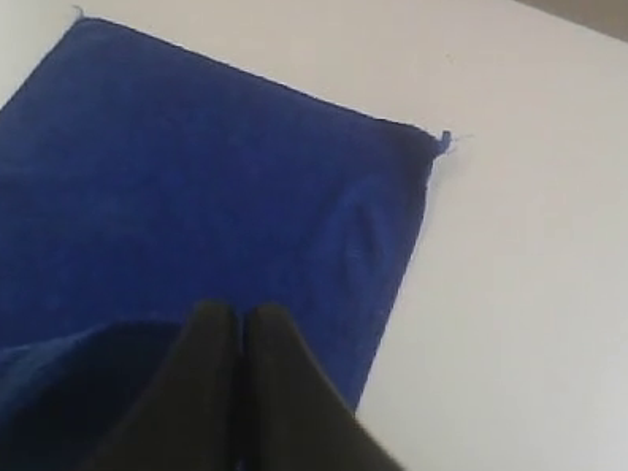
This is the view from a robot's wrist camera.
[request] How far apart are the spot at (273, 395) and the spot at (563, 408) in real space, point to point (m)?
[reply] 0.397 metres
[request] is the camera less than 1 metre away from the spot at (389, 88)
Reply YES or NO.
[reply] YES
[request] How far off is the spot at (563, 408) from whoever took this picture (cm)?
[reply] 45.5 centimetres
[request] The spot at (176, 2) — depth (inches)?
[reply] 23.4 inches
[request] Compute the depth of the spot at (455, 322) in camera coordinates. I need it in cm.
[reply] 47.3 centimetres
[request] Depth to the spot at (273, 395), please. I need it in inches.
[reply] 3.6 inches
